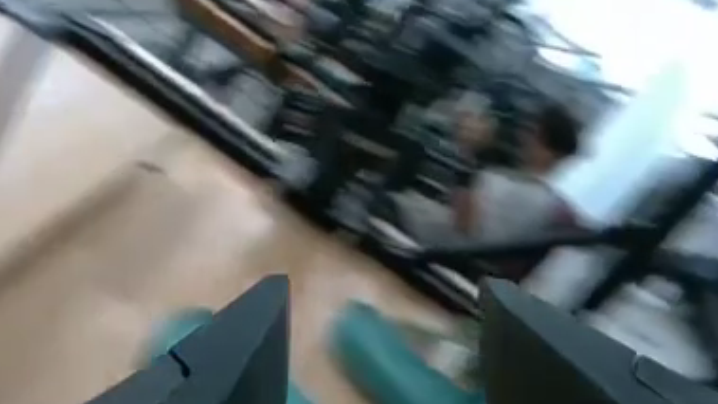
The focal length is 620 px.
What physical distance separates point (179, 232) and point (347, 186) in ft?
1.022

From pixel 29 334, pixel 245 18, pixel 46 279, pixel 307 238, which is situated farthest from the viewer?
pixel 245 18

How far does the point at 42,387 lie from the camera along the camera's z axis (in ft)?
1.017

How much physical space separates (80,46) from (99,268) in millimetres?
442

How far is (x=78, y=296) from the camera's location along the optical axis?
0.379 meters

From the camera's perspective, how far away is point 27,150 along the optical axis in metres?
0.395

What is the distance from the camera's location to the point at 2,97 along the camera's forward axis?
17.02 inches

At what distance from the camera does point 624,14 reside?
3.831m

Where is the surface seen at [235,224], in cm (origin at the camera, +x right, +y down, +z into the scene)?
(-12.5, 2.3, 61.7)

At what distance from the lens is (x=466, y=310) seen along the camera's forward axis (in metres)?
0.824

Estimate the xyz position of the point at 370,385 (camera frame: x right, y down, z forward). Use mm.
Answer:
(9, 152, 508)

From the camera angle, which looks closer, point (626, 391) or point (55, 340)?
point (626, 391)

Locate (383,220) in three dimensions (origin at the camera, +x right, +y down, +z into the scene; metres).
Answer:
(0.032, 0.025, 0.820)

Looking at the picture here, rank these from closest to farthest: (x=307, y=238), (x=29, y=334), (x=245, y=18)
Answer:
(x=29, y=334) < (x=307, y=238) < (x=245, y=18)

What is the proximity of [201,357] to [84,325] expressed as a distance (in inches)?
12.95

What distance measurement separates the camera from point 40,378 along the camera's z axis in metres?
0.314

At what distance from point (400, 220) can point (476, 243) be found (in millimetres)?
103

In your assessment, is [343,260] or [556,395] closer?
[556,395]

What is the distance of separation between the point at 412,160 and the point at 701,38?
12.580 feet

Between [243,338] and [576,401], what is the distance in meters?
0.041

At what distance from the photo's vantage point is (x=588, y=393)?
6.7cm

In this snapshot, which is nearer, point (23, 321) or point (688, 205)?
point (23, 321)

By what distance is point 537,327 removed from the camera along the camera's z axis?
0.271 feet
